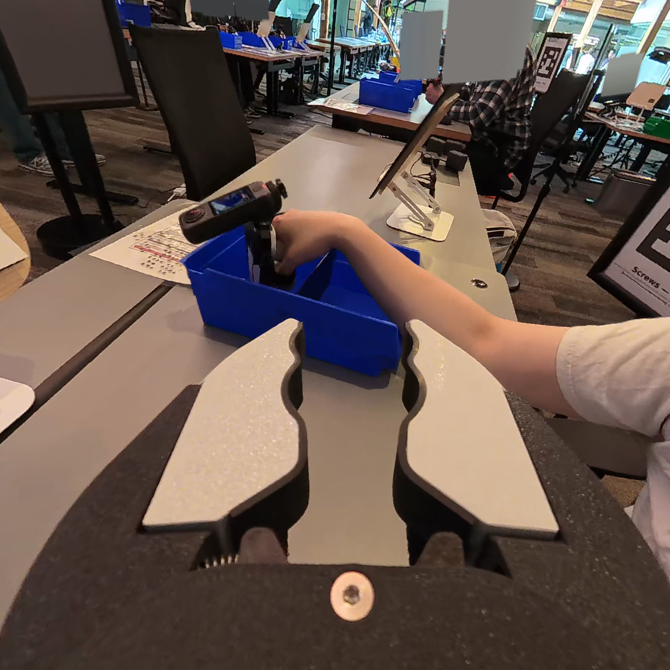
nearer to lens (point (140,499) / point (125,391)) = point (140,499)
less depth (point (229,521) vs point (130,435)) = point (229,521)
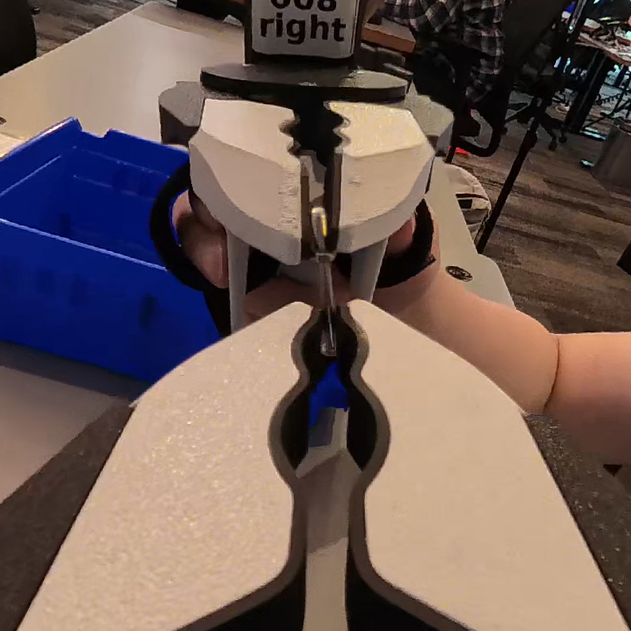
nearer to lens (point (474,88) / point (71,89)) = point (71,89)
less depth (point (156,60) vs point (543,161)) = point (156,60)
